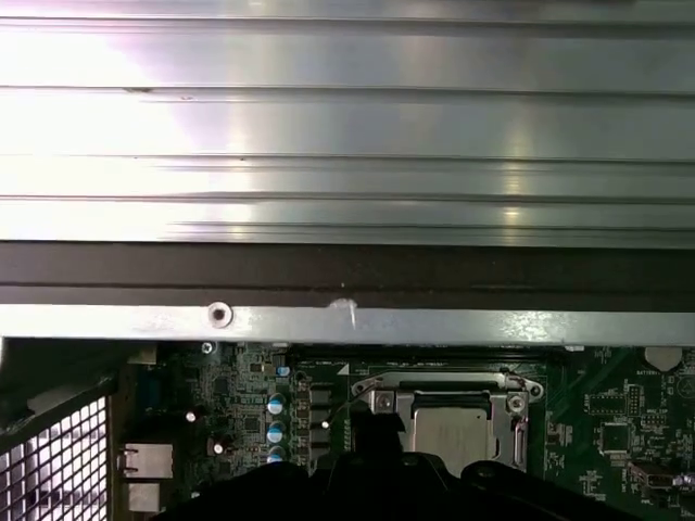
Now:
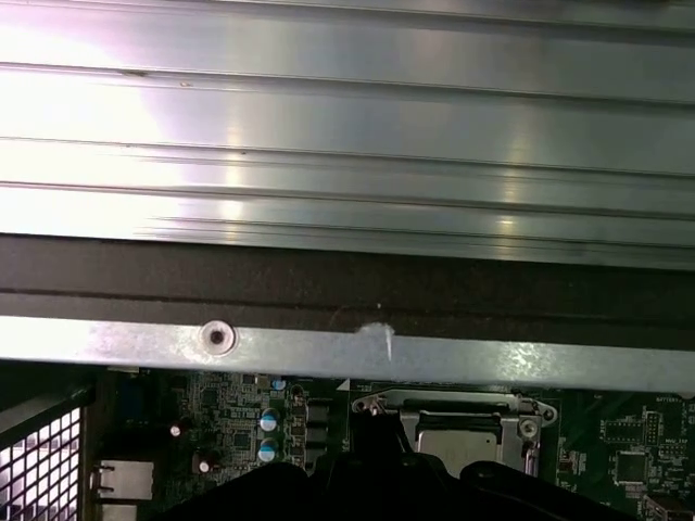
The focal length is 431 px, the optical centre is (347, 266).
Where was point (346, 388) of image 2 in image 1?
[346, 372]
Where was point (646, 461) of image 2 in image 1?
[629, 431]
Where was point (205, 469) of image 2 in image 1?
[219, 451]
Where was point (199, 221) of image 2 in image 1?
[205, 224]
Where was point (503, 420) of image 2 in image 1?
[492, 397]
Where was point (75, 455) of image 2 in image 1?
[103, 439]
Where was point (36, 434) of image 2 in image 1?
[69, 419]
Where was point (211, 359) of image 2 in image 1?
[214, 332]
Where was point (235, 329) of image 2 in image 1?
[232, 308]
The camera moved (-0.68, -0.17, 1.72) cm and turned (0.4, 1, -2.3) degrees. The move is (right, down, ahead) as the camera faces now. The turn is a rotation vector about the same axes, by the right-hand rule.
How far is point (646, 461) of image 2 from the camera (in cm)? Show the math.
Same point in image 1: (629, 431)
Lens distortion: small
With the camera's turn undone = (629, 431) rotated by (-0.4, -1, 2.3) degrees = (612, 444)
Parallax in x = 612 - 646 = -34 px
Pixels from centre = 612 - 347 = 265 px
Depth = (focal length * move right - pixels from centre * move ahead) / parallax = (431 * (-0.68) - 265 * 1.72) / (-34) = (-293.08 - 455.8) / (-34) = -748.88 / (-34) = 22.0 cm
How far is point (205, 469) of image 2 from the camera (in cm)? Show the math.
Same point in image 1: (219, 451)
Lens distortion: small
With the camera's turn undone = (219, 451) rotated by (-0.4, -1, 2.3) degrees = (203, 450)
Parallax in y = 450 - 469 = -19 px
Pixels from centre = 450 - 266 = 184 px
Depth = (focal length * move down - pixels from centre * move ahead) / parallax = (431 * (-0.17) - 184 * 1.72) / (-19) = (-73.27 - 316.48) / (-19) = -389.75 / (-19) = 20.5 cm
